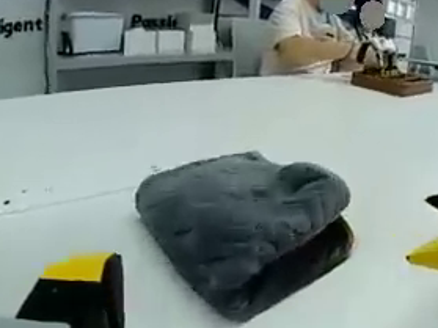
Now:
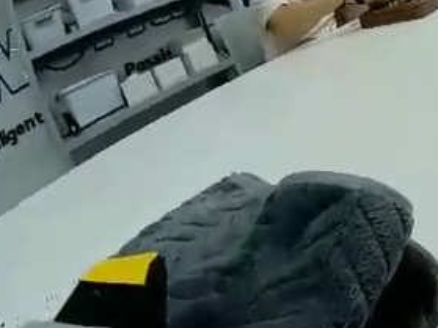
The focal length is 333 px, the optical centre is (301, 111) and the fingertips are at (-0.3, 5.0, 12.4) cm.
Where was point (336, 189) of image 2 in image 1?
[325, 174]
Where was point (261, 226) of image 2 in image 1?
[277, 180]
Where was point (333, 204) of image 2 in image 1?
[321, 180]
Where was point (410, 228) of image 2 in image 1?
[345, 207]
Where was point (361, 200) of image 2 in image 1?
[334, 183]
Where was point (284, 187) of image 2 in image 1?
[297, 164]
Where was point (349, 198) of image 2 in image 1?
[329, 180]
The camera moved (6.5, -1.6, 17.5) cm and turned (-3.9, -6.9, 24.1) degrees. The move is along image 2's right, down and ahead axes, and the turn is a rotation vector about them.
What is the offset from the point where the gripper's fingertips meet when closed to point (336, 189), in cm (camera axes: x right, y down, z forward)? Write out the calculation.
Same point in image 1: (325, 174)
Lens distortion: small
With the camera's turn undone = (325, 174) rotated by (3.9, 6.9, -24.1) degrees = (384, 129)
Parallax in y = 129 - 189 = -60 px
Pixels from centre = 129 - 111 = 18 px
Depth = (focal length * move down - pixels from centre * move ahead) / parallax = (333 * (-1.6) - 18 * 17.5) / (-60) = (-532.8 - 315) / (-60) = -847.8 / (-60) = 14.1 cm
Right of the camera = (x - centre x) * depth / focal length = (336 - 301) * 14.1 / 333 = 1.5 cm
Down from the camera = (y - centre y) * depth / focal length = (189 - 111) * 14.1 / 333 = 3.3 cm
From the fingertips = (right, down, depth) - fingertips = (1.5, 3.3, 14.1) - (-0.3, 5.0, 12.4) = (1.8, -1.7, 1.7) cm
Between the fingers? no
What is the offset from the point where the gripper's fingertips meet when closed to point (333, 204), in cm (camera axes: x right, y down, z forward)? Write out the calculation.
Same point in image 1: (321, 180)
Lens distortion: small
With the camera's turn undone = (321, 180) rotated by (3.9, 6.9, -24.1) degrees = (382, 136)
Parallax in y = 136 - 204 = -68 px
Pixels from centre = 136 - 111 = 25 px
Depth = (focal length * move down - pixels from centre * move ahead) / parallax = (333 * (-1.6) - 25 * 17.5) / (-68) = (-532.8 - 437.5) / (-68) = -970.3 / (-68) = 14.3 cm
Right of the camera = (x - centre x) * depth / focal length = (333 - 301) * 14.3 / 333 = 1.4 cm
Down from the camera = (y - centre y) * depth / focal length = (204 - 111) * 14.3 / 333 = 4.0 cm
From the fingertips = (right, down, depth) - fingertips = (1.4, 4.0, 14.3) - (-0.3, 5.0, 12.4) = (1.7, -1.0, 1.9) cm
Between the fingers? no
